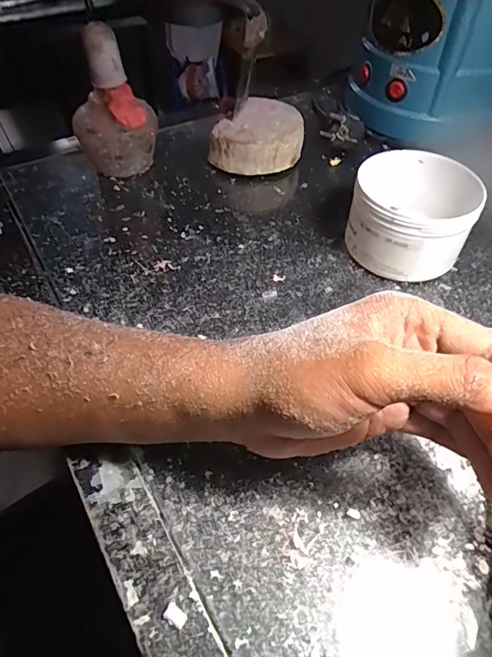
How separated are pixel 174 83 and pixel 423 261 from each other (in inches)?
31.68

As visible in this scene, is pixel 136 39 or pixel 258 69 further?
pixel 258 69

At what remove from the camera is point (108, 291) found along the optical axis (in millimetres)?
350

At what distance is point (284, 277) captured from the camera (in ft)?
1.187

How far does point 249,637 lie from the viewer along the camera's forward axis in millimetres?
209

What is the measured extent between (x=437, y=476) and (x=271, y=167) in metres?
0.315

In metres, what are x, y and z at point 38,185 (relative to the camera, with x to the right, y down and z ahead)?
(-0.199, -0.137, 0.445)

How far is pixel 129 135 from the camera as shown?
1.376 ft

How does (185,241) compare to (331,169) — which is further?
(331,169)

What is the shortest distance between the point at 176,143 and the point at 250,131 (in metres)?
0.104

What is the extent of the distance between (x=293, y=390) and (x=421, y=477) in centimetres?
12.2

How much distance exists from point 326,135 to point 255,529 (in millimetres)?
386

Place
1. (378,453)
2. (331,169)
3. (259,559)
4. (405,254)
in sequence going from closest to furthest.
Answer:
1. (259,559)
2. (378,453)
3. (405,254)
4. (331,169)

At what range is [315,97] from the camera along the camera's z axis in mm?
587

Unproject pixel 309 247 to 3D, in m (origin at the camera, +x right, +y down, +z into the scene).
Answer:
(0.053, -0.068, 0.389)

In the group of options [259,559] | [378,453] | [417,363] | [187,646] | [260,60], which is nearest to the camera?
[417,363]

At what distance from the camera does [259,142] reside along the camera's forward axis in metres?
0.426

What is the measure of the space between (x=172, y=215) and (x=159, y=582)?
0.956ft

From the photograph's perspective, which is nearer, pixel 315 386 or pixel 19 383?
pixel 315 386

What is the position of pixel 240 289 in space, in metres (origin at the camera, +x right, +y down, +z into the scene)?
(-0.004, -0.030, 0.353)

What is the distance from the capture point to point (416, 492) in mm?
254

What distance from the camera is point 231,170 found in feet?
1.475

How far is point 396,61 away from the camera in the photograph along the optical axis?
452 mm
